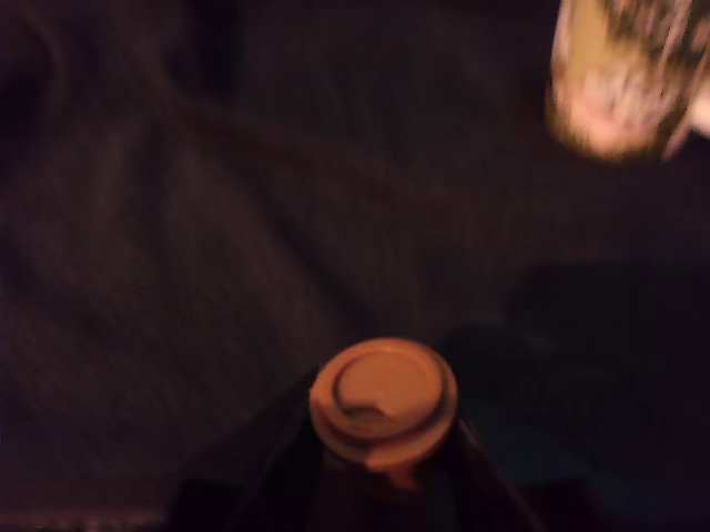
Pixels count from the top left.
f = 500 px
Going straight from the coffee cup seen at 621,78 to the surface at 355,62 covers 15.8 centimeters.
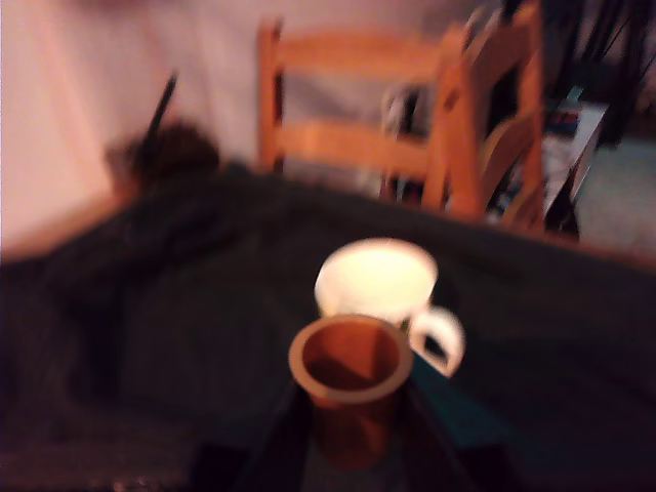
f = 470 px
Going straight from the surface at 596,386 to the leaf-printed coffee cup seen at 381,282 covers 17.4 centimeters.
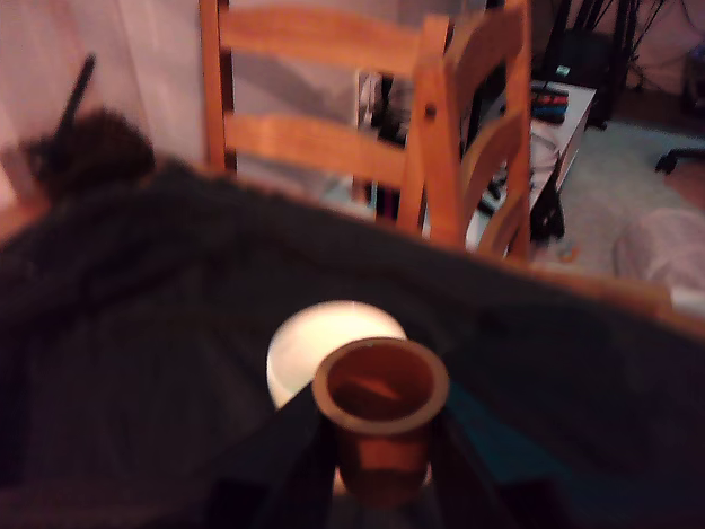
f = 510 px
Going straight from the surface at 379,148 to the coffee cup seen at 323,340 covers 43.6 centimeters.
